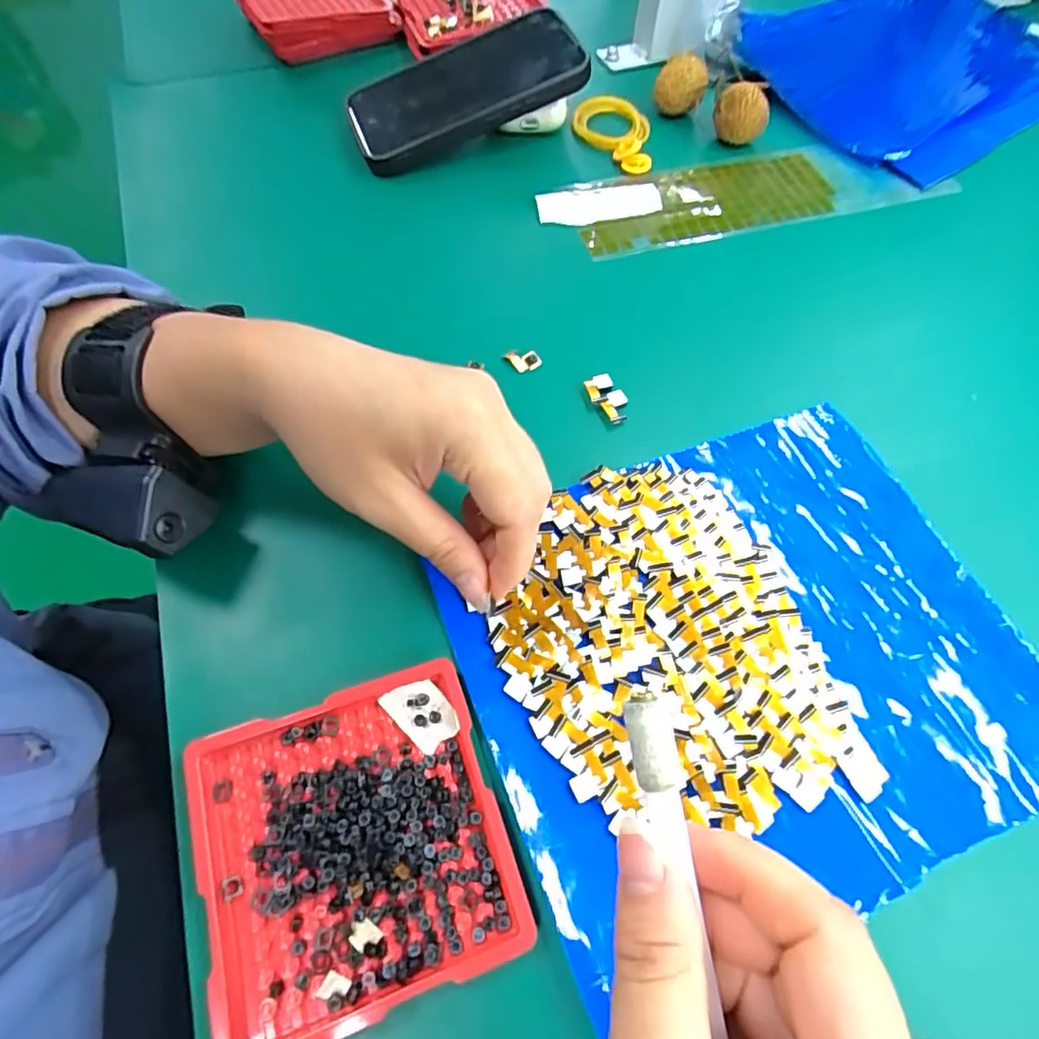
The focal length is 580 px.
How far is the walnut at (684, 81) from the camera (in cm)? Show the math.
Edges: (681, 53), (681, 116)
Real size ≈ 4.6 cm
Size in the image = 116 - 53 = 63 px
Distance from the camera = focal length × real size / size in the image = 580 × 4.6 / 63 = 42.3 cm
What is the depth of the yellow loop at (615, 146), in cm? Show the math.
Edges: (574, 109), (652, 168)
Real size ≈ 6.9 cm
Size in the image = √((652 - 574)² + (168 - 109)²) = 98 px
Distance from the camera = focal length × real size / size in the image = 580 × 6.9 / 98 = 40.8 cm
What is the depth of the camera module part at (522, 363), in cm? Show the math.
Edges: (504, 360), (541, 359)
Real size ≈ 2.0 cm
Size in the image = √((541 - 504)² + (360 - 359)²) = 37 px
Distance from the camera = focal length × real size / size in the image = 580 × 2.0 / 37 = 31.4 cm
